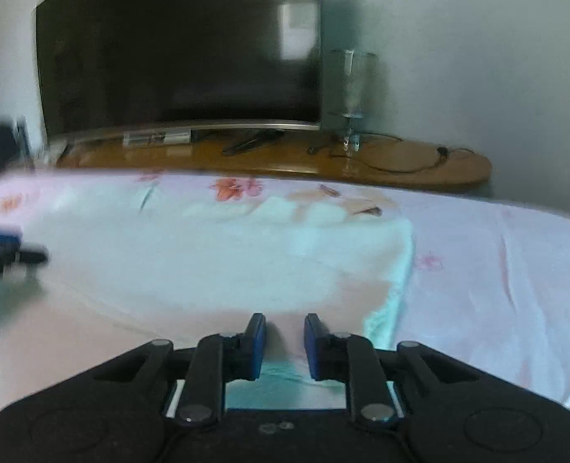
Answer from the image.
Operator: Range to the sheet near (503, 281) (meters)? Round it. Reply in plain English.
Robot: Roughly 0.20 meters.
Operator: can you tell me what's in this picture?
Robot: a black gripper is facing a pale cloth laid on a flowery sheet, with a tv on a wooden stand behind it.
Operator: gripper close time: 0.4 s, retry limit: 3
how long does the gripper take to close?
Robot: 0.4 s
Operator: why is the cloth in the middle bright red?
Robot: it isn't red, it's a pale blue-green.
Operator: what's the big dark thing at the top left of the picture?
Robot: a flat-screen tv
